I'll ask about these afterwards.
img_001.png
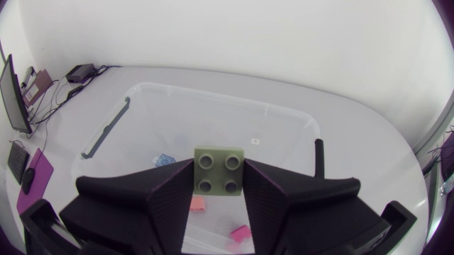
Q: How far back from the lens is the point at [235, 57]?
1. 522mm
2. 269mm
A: 1
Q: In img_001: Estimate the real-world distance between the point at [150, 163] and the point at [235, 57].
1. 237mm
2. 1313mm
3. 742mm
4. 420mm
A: 4
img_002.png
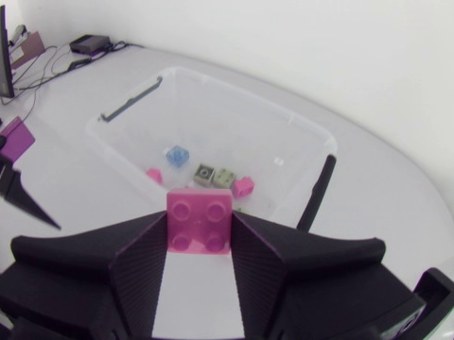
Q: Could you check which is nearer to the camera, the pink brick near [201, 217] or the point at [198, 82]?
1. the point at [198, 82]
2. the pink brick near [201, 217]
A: 2
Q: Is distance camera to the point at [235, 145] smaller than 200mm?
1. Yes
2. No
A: 2
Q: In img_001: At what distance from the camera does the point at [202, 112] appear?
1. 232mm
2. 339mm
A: 1
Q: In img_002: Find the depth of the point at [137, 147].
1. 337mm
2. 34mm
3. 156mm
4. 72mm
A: 1
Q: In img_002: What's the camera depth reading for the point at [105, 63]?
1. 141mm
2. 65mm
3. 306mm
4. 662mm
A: 4
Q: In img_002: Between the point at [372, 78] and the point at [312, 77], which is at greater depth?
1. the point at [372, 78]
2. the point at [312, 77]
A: 2
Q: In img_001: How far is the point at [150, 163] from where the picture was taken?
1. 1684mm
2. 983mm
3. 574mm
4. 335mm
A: 4
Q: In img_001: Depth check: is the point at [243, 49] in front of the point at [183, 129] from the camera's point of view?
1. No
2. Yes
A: 1
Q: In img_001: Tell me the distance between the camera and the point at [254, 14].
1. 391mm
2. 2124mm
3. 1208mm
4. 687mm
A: 1
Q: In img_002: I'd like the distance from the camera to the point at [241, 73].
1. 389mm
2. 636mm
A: 2
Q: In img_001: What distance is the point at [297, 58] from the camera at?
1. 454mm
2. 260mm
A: 1
